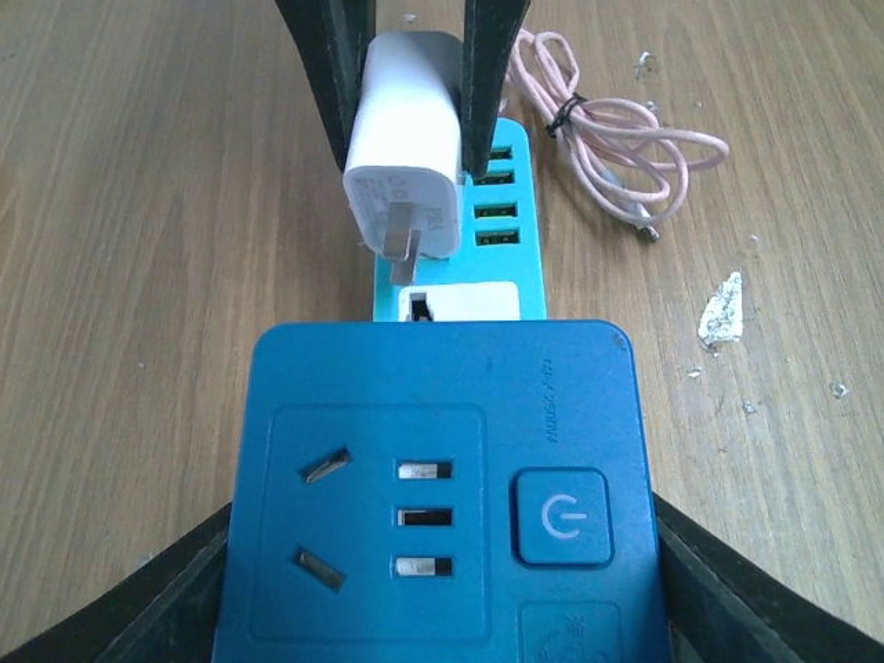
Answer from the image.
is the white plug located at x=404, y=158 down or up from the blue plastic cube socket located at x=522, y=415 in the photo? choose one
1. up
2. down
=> 1. up
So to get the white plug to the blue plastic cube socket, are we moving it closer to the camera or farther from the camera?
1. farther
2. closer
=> 2. closer
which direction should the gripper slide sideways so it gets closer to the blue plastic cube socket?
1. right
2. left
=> 1. right
